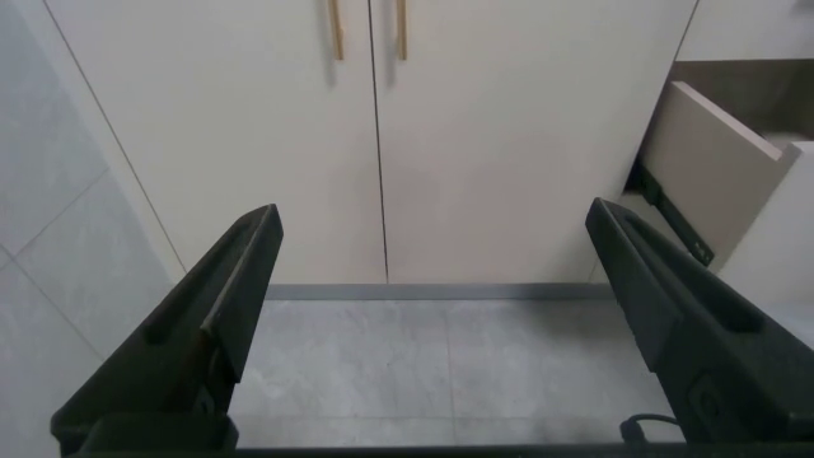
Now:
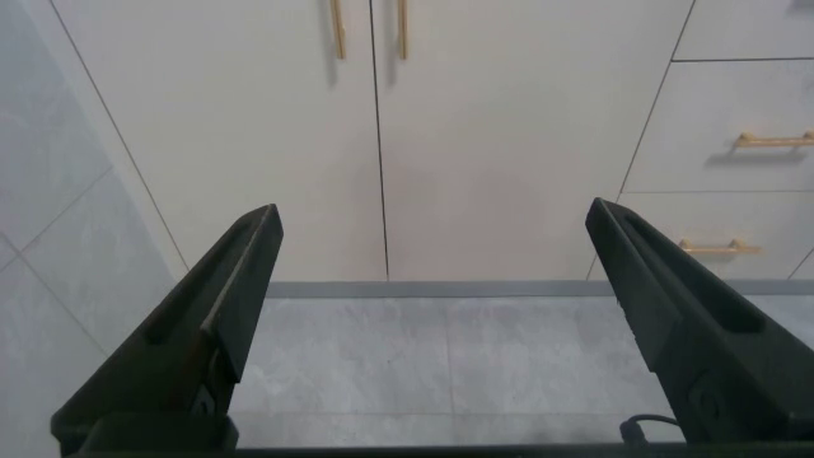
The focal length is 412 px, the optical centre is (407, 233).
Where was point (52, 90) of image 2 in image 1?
[47, 92]
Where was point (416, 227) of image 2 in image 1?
[416, 229]
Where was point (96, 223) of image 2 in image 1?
[92, 226]
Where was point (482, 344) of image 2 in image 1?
[483, 346]
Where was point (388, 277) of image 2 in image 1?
[388, 280]
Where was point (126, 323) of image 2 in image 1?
[123, 327]
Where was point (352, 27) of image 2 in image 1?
[351, 28]
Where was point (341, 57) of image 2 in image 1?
[340, 58]
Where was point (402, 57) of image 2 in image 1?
[401, 58]
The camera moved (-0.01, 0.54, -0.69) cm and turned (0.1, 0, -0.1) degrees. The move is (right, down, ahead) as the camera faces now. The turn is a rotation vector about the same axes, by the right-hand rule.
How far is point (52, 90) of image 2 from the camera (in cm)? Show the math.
Match in image 1: (47, 92)
Lens distortion: too large to triangulate
Depth by eye ≈ 54.7 cm
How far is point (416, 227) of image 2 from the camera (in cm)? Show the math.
Match in image 1: (416, 229)
Lens distortion: small
Corrected for the turn = (416, 229) rotated by (-0.1, 0, 0.1) degrees = (416, 230)
Shift in y = 230 - 227 = 3 px, too small to triangulate
Depth by eye ≈ 77.2 cm
